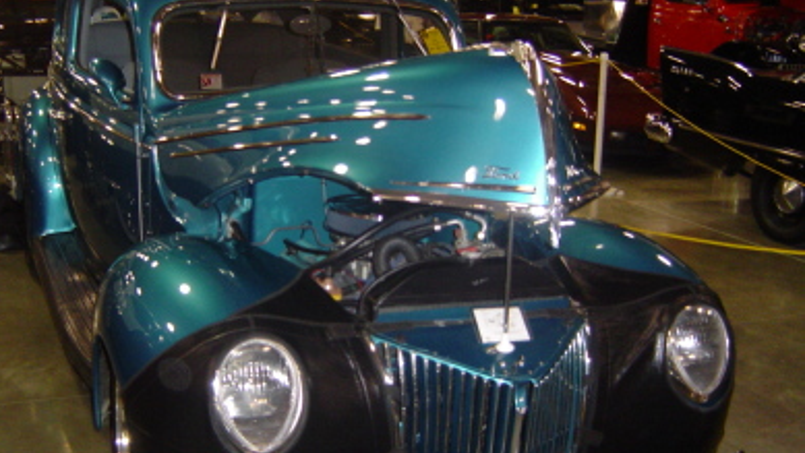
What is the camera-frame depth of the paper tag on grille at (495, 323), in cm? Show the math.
Opposite edges: (476, 325), (527, 325)
True span across the line of sight: about 13.7 cm
Span in the image = 527 - 476 = 51 px
Focal length: about 1000 px
Depth = focal length * true span / span in the image = 1000 * 13.7 / 51 = 268.6 cm
